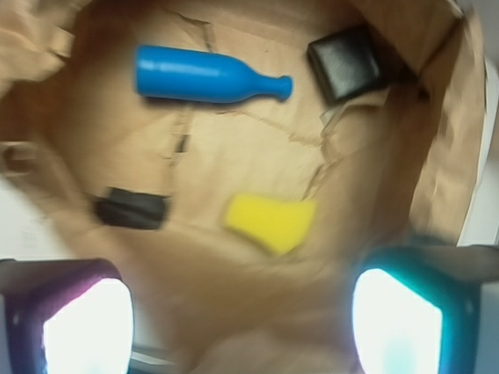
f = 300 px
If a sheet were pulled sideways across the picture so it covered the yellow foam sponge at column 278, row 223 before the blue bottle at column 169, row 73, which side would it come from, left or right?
right
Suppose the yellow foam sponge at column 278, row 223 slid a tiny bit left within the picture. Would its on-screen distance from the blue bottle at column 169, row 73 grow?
no
